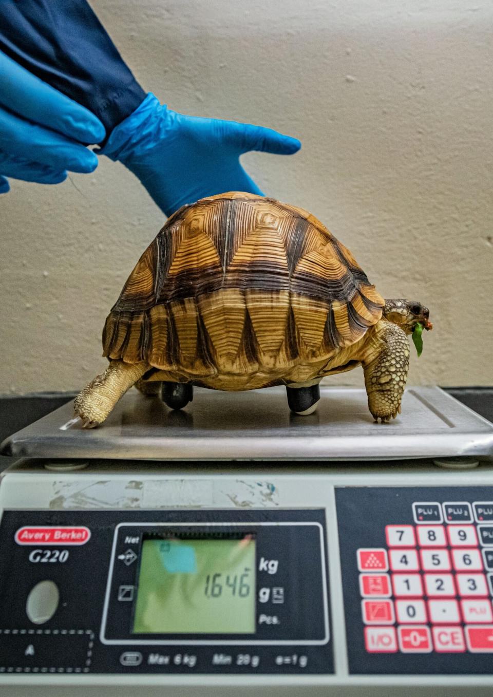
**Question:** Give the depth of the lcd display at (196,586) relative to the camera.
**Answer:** 42.9 cm

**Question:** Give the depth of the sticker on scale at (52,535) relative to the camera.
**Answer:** 44.9 cm

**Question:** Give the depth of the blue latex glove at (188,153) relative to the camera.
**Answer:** 75.0 cm

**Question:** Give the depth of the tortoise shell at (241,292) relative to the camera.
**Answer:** 51.8 cm

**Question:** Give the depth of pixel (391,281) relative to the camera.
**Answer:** 82.7 cm

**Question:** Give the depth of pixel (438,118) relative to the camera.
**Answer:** 80.5 cm

